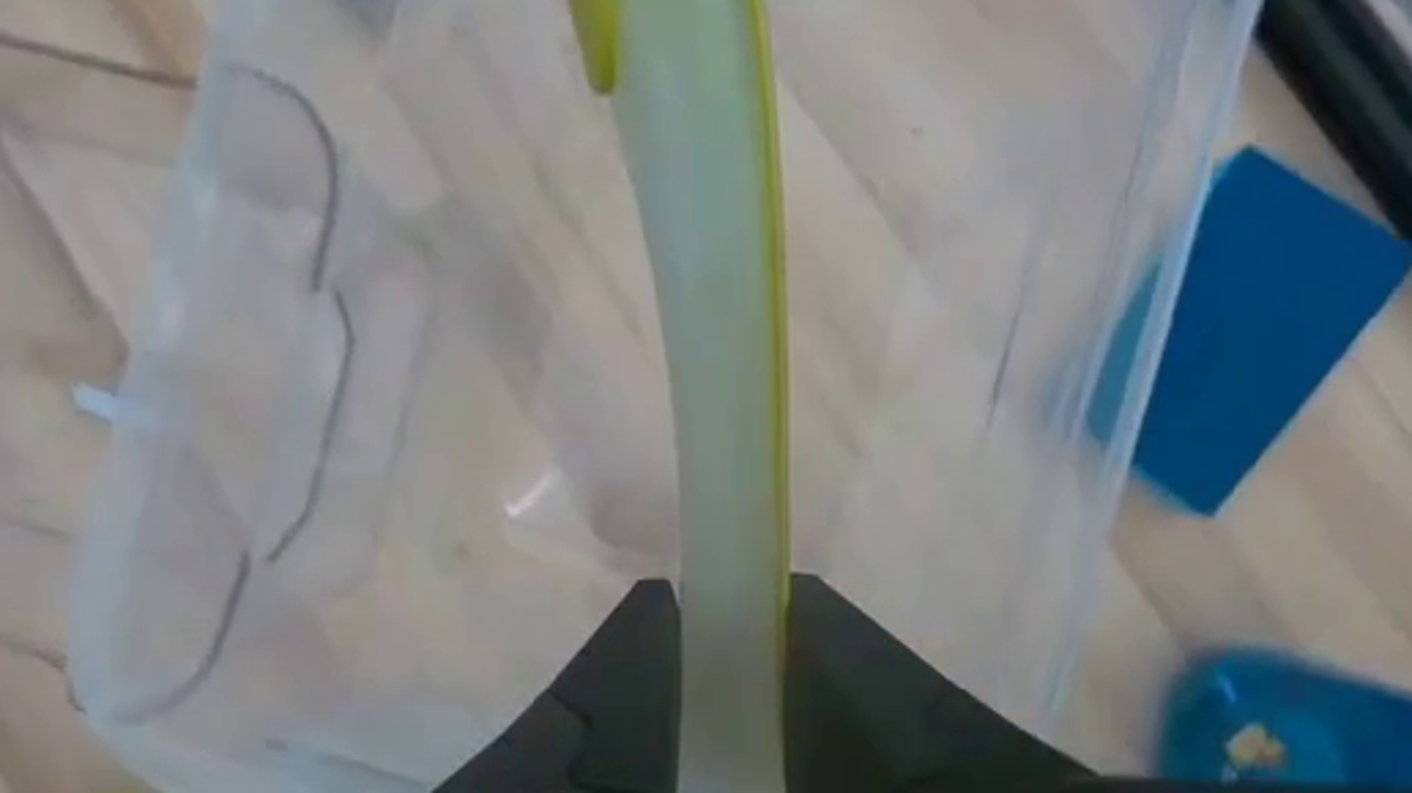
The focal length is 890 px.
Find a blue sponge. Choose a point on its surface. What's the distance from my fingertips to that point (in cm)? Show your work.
Where the fingertips would meet: pixel (721, 618), depth ~ 10.9 cm
Blue sponge: pixel (1295, 272), depth ~ 28.0 cm
Ahead = object depth - fingertip depth = 28.0 - 10.9 = 17.1 cm
Right of the fingertips ~ 19.9 cm
Down from the fingertips ~ -8.1 cm
Total distance = sqrt(ahead**2 + right**2 + down**2) = sqrt(17.1**2 + 19.9**2 + (-8.1)**2) = 27.5 cm
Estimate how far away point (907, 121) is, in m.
0.30
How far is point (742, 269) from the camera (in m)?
0.10
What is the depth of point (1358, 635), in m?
0.29
